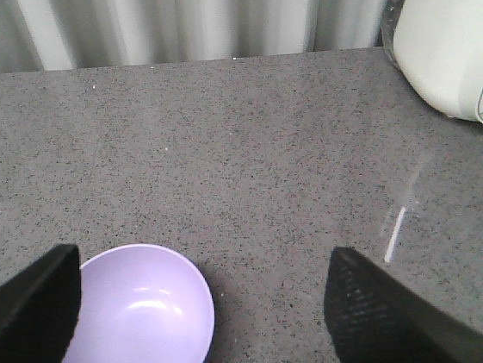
Would the hand remain short of the bowl at (x=143, y=334) following a 40 centimetres forward move along its axis? (Y/N)

N.

sideways and vertical correction to aim the gripper at the bowl at (x=143, y=334) (cm)?

Go 5.4 centimetres to the left and 19.7 centimetres down.

